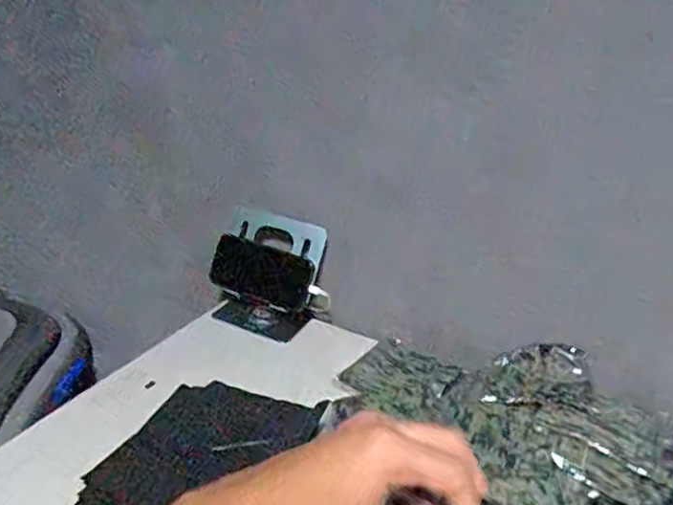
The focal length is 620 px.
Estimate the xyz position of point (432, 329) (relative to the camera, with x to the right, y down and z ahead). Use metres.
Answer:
(0.136, 0.109, 0.884)

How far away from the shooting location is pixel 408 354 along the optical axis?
2.841 feet

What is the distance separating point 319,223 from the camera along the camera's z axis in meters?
0.874

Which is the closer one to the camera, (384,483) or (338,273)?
(384,483)

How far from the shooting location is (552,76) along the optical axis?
797 mm

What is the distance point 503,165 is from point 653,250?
0.210m

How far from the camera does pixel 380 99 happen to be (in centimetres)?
83.0

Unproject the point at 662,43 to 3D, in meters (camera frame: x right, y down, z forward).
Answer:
(0.375, -0.241, 0.736)

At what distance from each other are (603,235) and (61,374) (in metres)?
0.959

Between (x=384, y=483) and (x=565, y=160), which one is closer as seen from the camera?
(x=384, y=483)

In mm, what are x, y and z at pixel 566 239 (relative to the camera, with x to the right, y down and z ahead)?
(302, -17, 831)

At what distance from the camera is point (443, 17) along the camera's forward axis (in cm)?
78.4

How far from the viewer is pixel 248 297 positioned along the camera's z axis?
889 millimetres

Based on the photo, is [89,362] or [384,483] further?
[89,362]

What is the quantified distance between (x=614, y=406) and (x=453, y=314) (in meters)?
0.237

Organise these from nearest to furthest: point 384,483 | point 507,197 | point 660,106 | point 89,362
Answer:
point 384,483, point 660,106, point 507,197, point 89,362

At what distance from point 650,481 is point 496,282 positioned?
303mm

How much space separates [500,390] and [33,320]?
33.86 inches

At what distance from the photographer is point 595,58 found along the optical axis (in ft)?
2.534

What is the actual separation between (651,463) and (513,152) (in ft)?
1.318

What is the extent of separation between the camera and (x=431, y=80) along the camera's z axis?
819mm

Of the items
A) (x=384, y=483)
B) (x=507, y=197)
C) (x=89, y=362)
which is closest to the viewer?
(x=384, y=483)

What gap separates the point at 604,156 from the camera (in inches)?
31.38
